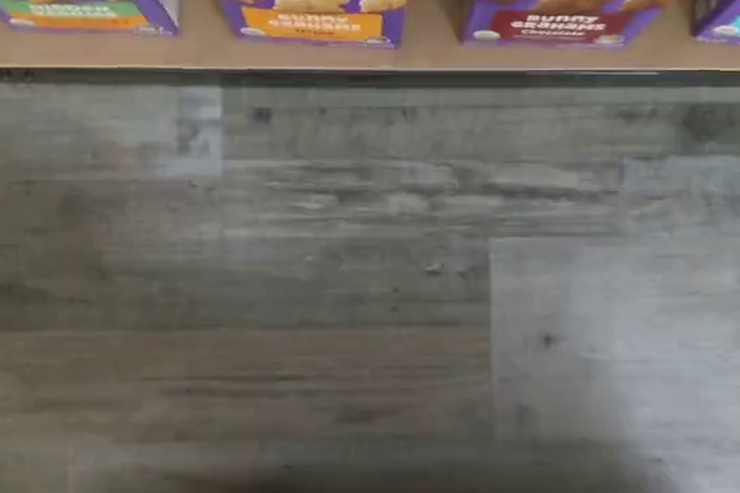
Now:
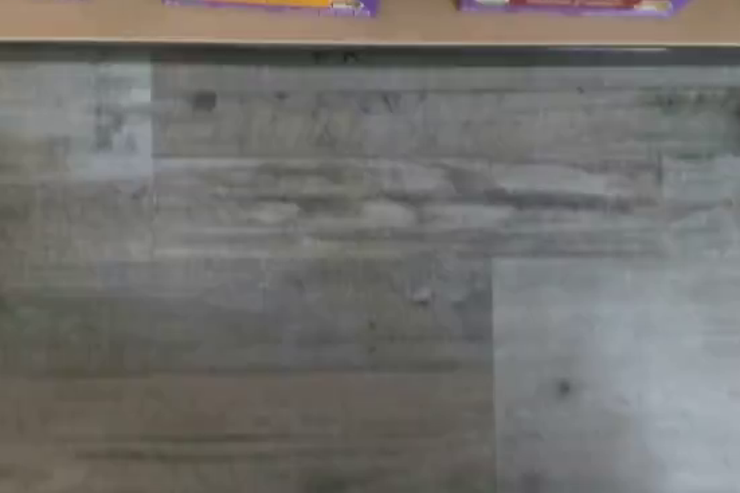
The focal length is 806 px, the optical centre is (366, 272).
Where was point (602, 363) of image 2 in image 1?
[577, 320]
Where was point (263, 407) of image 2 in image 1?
[308, 355]
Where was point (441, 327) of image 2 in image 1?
[449, 291]
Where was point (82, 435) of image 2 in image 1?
[166, 376]
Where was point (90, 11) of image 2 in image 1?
[180, 45]
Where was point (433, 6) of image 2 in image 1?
[441, 40]
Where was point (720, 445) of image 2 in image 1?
[672, 385]
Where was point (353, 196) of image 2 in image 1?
[379, 189]
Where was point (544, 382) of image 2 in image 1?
[531, 335]
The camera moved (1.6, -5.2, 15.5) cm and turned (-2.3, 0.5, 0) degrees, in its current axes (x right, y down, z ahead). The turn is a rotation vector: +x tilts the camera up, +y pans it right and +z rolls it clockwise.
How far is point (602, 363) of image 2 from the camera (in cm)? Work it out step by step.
Match in image 1: (577, 320)
Lens distortion: small
Without the rotation = (577, 320) rotated by (2.3, -0.5, 0) degrees = (569, 288)
Parallax in y = 288 - 363 = -75 px
Pixels from centre = 288 - 272 = 16 px
Depth = (focal length * move down - pixels from centre * move ahead) / parallax = (806 * (-5.2) - 16 * 15.5) / (-75) = (-4191.2 - 248) / (-75) = -4439.2 / (-75) = 59.2 cm
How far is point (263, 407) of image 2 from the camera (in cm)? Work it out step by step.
Match in image 1: (308, 355)
Lens distortion: small
Without the rotation = (308, 355) rotated by (2.3, -0.5, 0) degrees = (301, 322)
Parallax in y = 322 - 407 = -85 px
Pixels from centre = 322 - 272 = 50 px
Depth = (focal length * move down - pixels from centre * move ahead) / parallax = (806 * (-5.2) - 50 * 15.5) / (-85) = (-4191.2 - 775) / (-85) = -4966.2 / (-85) = 58.4 cm
